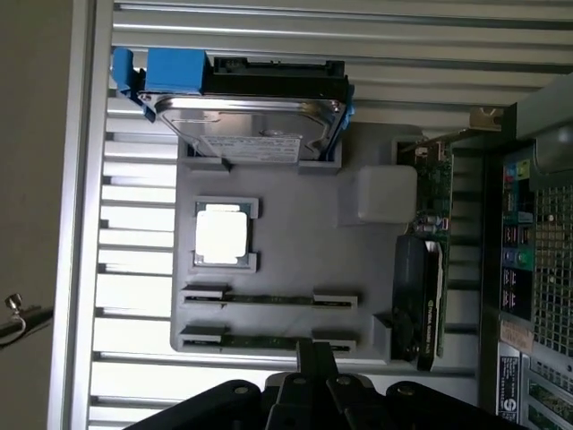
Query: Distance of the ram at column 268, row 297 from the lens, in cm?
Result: 30.8
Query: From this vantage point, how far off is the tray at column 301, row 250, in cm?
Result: 31.0
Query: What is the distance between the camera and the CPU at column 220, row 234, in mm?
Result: 297
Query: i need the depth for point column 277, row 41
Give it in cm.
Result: 32.5
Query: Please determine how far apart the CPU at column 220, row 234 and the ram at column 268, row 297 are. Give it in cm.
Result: 6.9
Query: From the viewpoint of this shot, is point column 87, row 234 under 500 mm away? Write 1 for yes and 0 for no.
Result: 1
